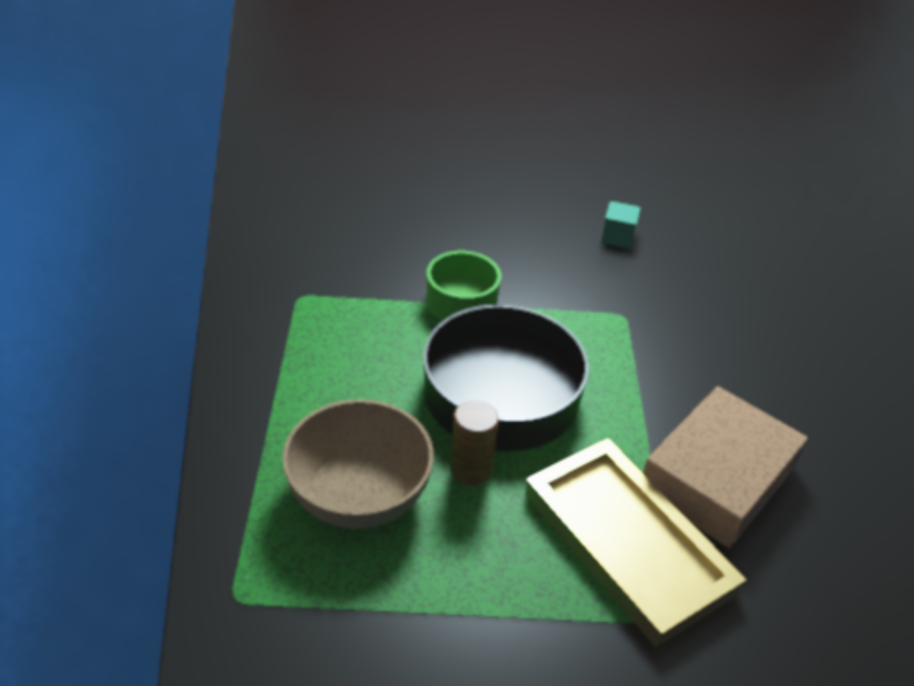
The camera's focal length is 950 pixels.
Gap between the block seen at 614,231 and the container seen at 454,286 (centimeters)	13cm
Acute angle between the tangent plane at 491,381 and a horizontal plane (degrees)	0 degrees
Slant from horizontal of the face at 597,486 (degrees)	0 degrees
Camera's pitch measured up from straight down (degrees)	47 degrees
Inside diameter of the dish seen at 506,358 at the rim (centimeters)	11cm
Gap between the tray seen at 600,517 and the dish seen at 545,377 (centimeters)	3cm
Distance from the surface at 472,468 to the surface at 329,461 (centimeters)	10cm
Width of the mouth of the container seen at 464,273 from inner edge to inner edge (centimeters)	5cm
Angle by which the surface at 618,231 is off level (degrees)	89 degrees
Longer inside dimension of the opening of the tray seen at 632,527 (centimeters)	11cm
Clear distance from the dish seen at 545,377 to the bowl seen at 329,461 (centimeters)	3cm
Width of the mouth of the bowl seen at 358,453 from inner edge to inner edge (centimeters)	9cm
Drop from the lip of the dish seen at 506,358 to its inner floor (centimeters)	3cm
